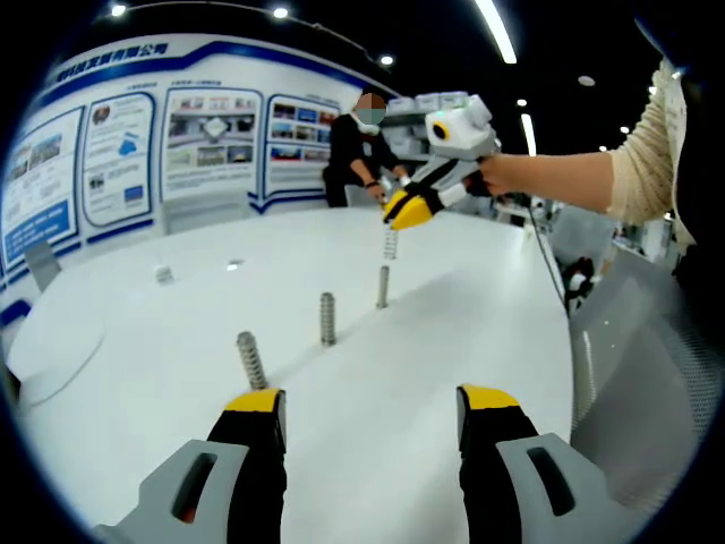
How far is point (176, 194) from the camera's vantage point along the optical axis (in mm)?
1419

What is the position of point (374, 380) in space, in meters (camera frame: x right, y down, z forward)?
(0.007, 0.094, 0.206)

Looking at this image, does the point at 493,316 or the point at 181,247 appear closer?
the point at 493,316

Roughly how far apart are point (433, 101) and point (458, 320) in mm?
2718

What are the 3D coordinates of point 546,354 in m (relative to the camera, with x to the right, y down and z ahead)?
(0.225, 0.096, 0.228)

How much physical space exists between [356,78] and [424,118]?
41.96 inches

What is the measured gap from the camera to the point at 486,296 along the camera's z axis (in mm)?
375

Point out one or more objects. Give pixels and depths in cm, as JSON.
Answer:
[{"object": "bare pin", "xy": [382, 288], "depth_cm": 31.8}]

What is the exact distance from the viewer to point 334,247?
23.38 inches

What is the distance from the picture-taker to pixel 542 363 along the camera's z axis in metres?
0.214

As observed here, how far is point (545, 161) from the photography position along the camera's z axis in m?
0.229

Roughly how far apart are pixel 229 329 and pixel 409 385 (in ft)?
0.704

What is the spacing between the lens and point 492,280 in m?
0.444

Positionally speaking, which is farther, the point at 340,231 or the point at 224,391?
the point at 340,231

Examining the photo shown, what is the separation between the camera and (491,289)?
0.406m

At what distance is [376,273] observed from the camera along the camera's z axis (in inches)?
17.50

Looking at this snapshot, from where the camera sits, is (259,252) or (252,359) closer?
(252,359)

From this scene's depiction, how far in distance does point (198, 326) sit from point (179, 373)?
0.086 m
